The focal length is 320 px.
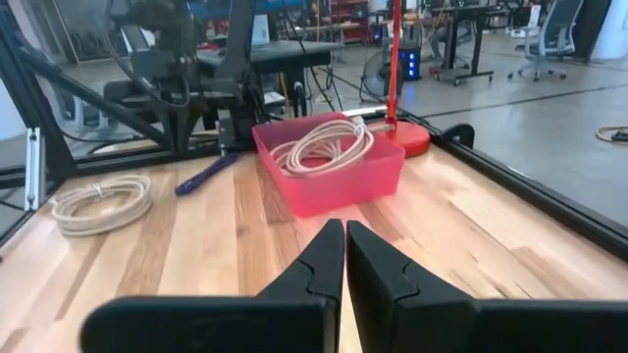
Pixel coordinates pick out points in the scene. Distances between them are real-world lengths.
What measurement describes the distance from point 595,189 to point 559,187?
0.189m

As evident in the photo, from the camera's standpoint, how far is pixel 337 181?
0.427m

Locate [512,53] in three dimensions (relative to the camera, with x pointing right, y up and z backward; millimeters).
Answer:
(3312, 2120, -5304)

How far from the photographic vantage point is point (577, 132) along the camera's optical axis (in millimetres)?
2780

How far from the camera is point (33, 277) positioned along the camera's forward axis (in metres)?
0.373

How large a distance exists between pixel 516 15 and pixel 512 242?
6.051 metres

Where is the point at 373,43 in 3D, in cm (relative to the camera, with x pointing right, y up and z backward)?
(94.1, 218.7, -510.4)

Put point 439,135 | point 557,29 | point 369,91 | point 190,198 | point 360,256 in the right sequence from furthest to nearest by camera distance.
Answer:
point 557,29, point 369,91, point 439,135, point 190,198, point 360,256

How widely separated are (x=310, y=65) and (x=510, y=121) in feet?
9.414

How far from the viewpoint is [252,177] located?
0.558 meters

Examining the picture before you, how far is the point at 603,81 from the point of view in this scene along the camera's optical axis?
4028mm

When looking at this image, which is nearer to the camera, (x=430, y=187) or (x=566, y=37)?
(x=430, y=187)

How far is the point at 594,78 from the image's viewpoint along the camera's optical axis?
4198 millimetres

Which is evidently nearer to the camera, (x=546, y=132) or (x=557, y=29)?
(x=546, y=132)

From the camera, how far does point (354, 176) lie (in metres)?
0.434

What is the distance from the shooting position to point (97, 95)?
0.568 meters

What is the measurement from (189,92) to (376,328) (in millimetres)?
472
